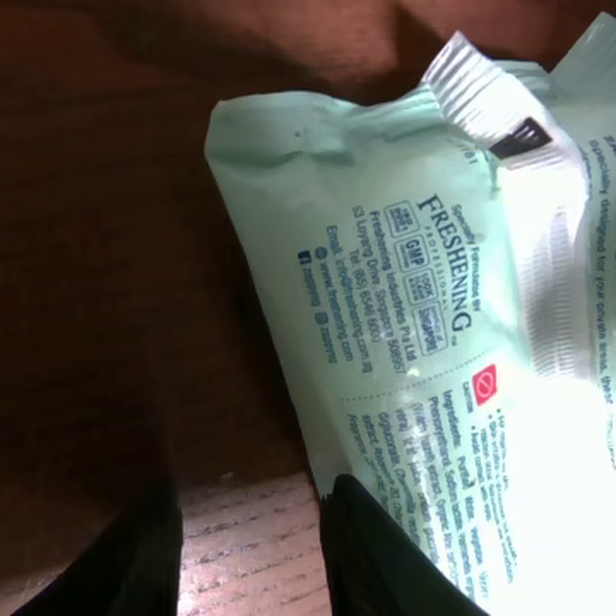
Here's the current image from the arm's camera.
Euclidean distance to the green packet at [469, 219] from fingertips ... 61 millimetres
